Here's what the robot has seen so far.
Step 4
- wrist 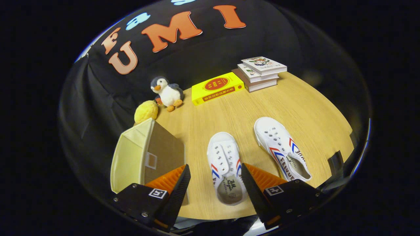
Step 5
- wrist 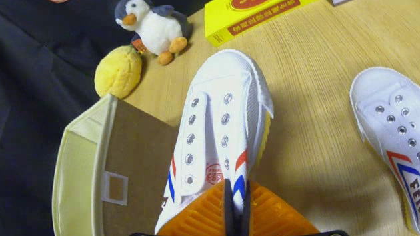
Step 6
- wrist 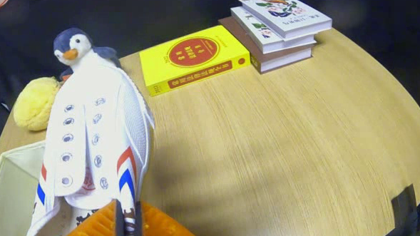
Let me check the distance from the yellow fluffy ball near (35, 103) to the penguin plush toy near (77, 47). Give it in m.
0.195
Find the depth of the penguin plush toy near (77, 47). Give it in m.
0.460
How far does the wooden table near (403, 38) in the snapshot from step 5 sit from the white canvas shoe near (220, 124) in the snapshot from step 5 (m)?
0.305
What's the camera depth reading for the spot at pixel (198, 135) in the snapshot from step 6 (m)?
0.441
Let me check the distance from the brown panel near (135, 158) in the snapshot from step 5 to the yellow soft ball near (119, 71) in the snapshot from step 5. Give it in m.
0.378
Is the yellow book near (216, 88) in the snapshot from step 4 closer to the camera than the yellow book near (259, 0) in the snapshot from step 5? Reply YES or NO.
NO
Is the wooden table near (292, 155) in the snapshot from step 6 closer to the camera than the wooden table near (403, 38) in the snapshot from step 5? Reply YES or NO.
NO
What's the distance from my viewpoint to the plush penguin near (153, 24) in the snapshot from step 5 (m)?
0.479
